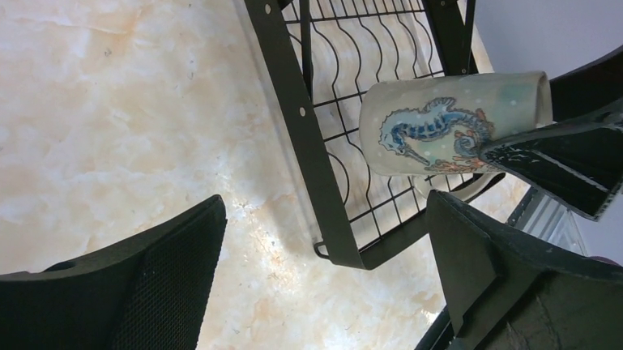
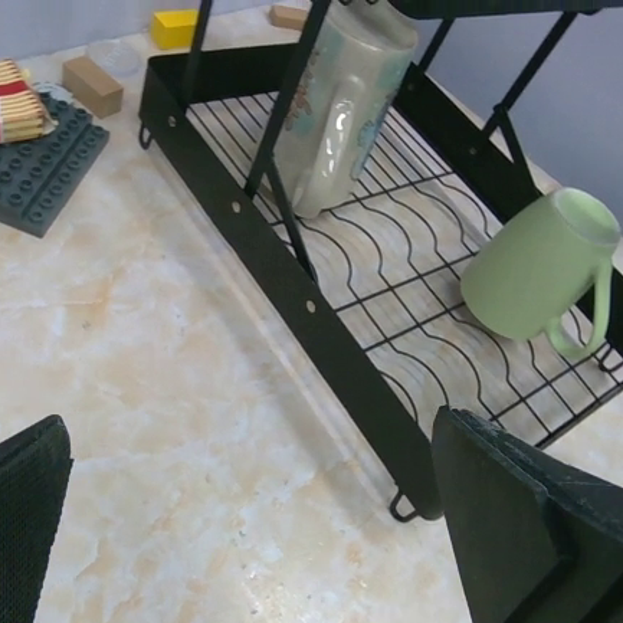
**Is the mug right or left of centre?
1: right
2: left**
1

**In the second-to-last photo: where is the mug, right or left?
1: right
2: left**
1

